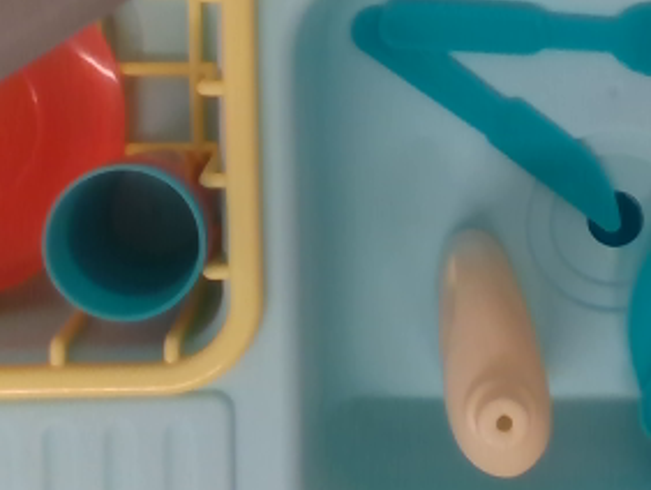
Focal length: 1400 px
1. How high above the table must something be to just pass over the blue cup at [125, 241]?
~11.3 centimetres.
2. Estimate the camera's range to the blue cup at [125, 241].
~42.0 centimetres.
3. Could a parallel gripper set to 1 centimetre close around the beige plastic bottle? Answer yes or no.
No.
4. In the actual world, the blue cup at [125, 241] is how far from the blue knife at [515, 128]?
~12.5 centimetres.
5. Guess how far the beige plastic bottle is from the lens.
~36.0 centimetres.
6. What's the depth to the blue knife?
~45.0 centimetres.
